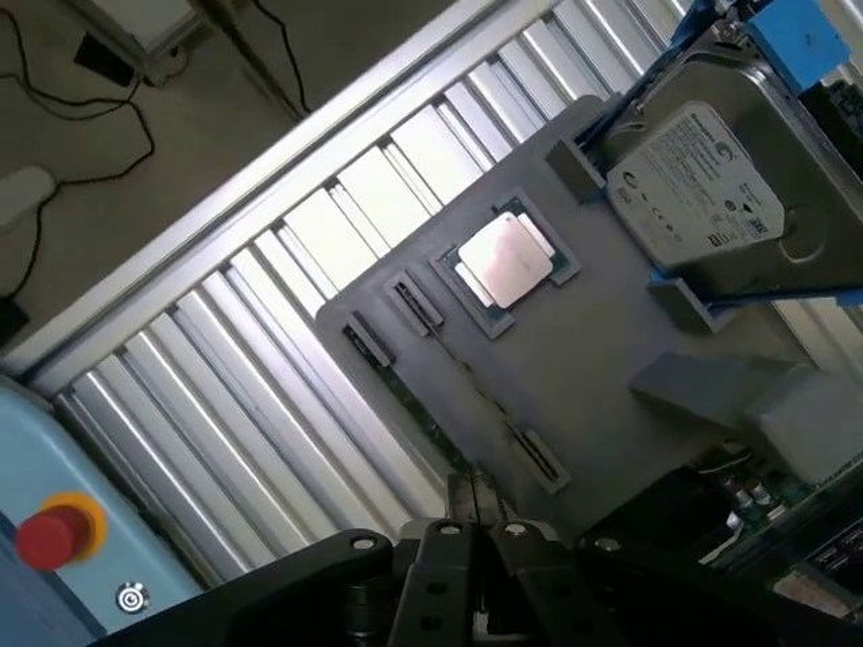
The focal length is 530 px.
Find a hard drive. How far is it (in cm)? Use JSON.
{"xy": [701, 188], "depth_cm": 21.3}
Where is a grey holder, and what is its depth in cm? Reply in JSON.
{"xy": [607, 365], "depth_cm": 30.5}
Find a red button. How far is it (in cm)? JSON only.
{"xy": [53, 533], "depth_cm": 25.6}
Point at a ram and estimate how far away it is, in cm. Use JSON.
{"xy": [414, 401], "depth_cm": 29.7}
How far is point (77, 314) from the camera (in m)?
0.31
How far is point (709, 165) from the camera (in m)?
0.20
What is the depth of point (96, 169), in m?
1.17
